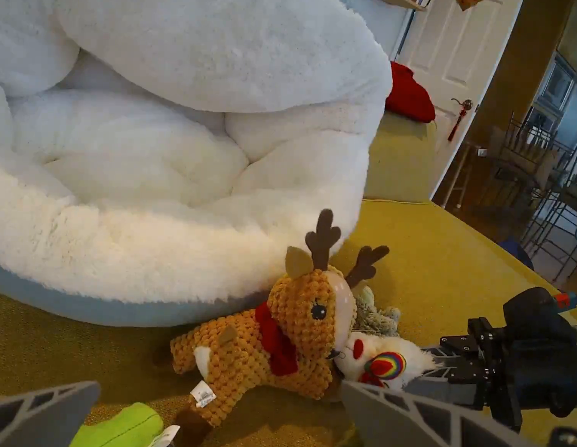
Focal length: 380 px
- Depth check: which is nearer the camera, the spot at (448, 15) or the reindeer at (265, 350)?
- The reindeer at (265, 350).
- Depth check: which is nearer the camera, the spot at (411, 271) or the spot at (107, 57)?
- The spot at (107, 57).
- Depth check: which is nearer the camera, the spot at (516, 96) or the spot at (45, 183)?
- The spot at (45, 183).
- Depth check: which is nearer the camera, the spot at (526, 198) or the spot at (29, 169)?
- The spot at (29, 169).
